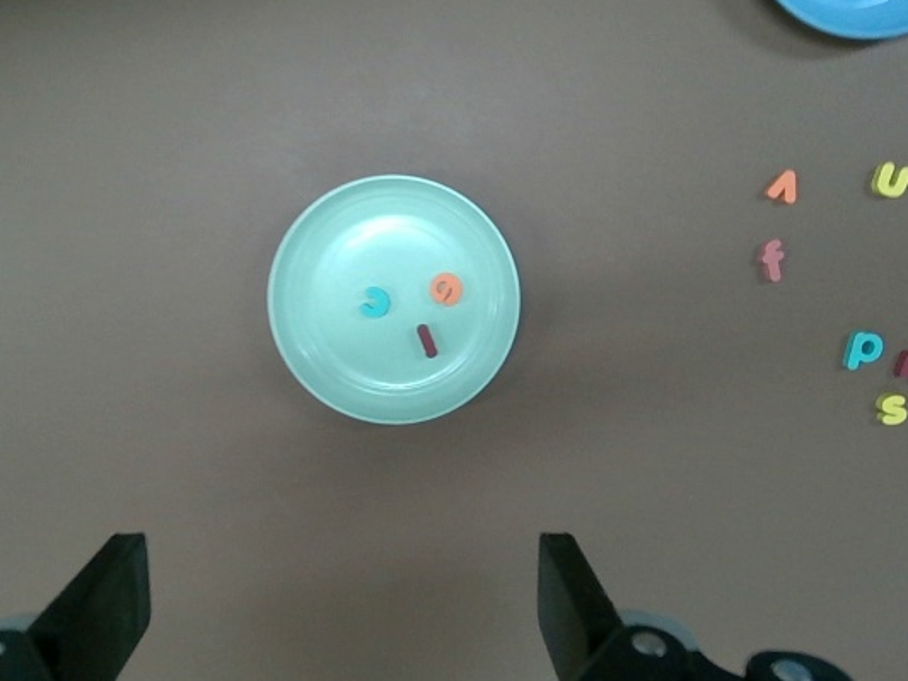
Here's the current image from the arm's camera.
Wrist camera view: which way, up or down, to aim the gripper at the round pale mint-green plate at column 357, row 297? -> Up.
How far forward must the end effector still travel before its fingertips draw level with the round pale mint-green plate? -> 38.0 centimetres.
